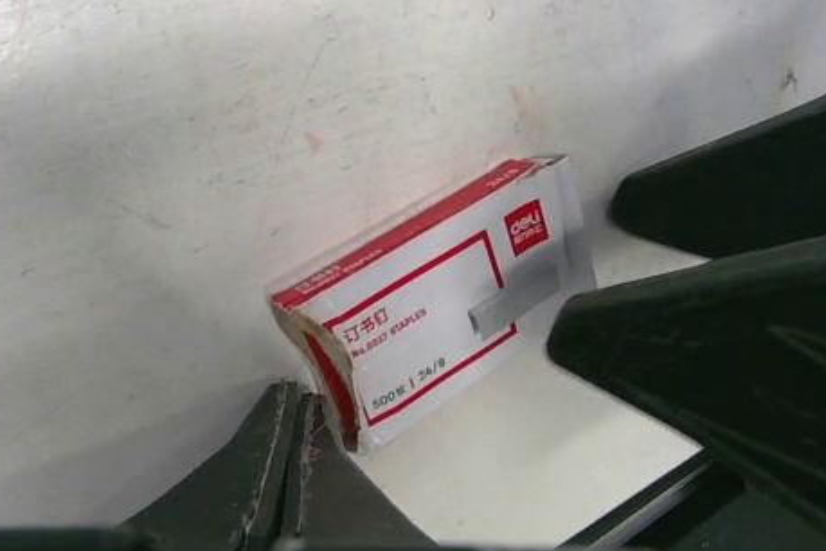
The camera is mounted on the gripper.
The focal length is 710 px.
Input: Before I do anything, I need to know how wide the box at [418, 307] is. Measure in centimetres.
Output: 4.1 cm
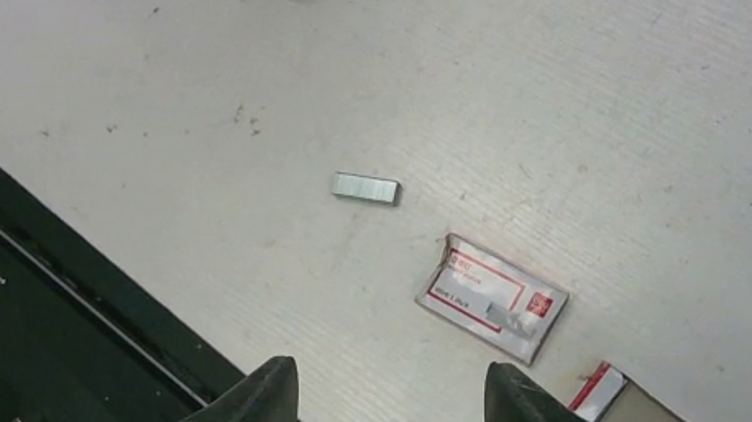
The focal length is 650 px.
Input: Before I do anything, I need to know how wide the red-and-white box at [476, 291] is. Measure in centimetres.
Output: 3.9 cm
